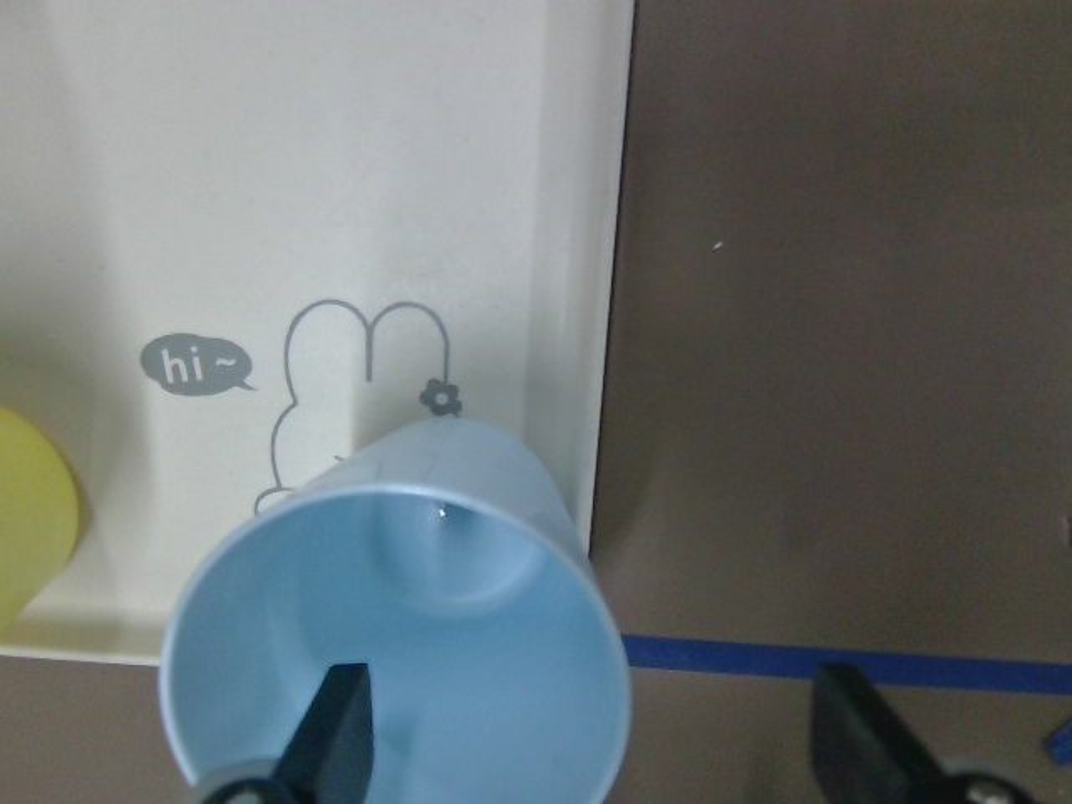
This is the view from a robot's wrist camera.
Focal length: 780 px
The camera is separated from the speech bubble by 20 cm.
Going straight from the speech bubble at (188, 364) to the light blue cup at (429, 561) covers 8 cm.
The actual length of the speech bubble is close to 3 cm.
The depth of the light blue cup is 21 cm.
